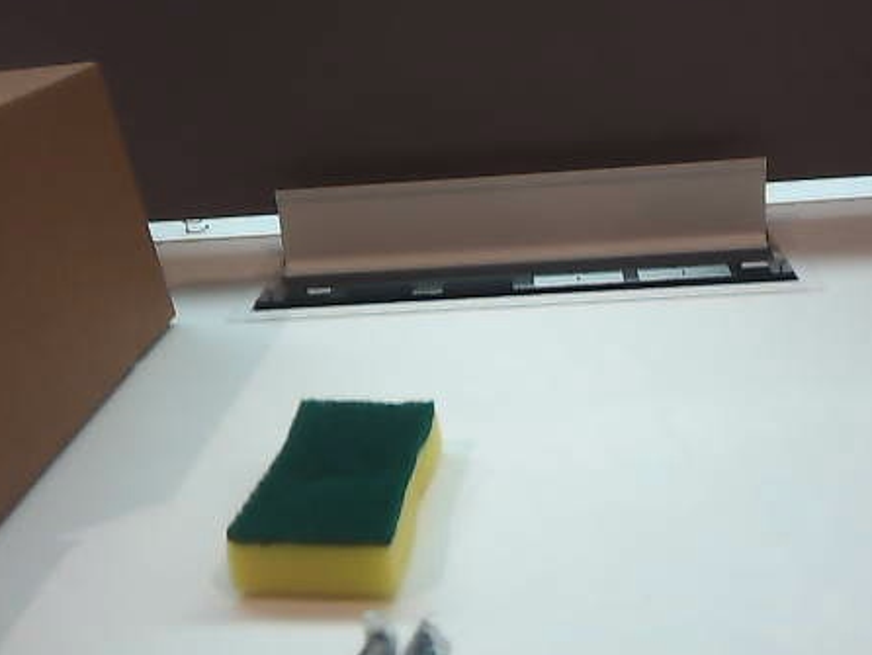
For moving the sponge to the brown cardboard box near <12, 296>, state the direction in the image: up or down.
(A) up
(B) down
A
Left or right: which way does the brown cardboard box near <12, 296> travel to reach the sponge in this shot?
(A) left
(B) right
B
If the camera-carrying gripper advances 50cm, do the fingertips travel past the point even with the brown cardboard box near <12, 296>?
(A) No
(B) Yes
B
